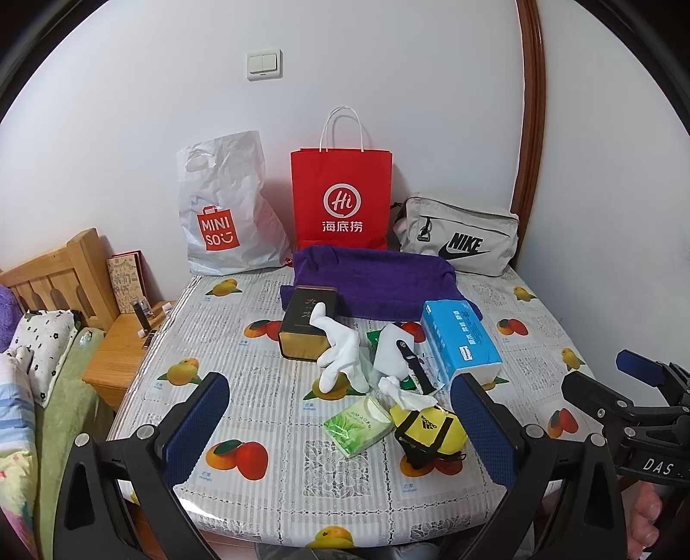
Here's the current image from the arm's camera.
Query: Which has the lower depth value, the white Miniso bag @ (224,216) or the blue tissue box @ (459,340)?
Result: The blue tissue box is closer to the camera.
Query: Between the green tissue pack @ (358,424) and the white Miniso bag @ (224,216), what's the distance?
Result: Best guess: 45.5 cm.
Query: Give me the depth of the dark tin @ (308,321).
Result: The camera is 39.3 cm from the dark tin @ (308,321).
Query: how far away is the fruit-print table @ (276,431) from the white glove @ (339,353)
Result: Estimated: 13.5 cm.
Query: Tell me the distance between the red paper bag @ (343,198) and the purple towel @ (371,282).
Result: Somewhere around 20.3 cm.
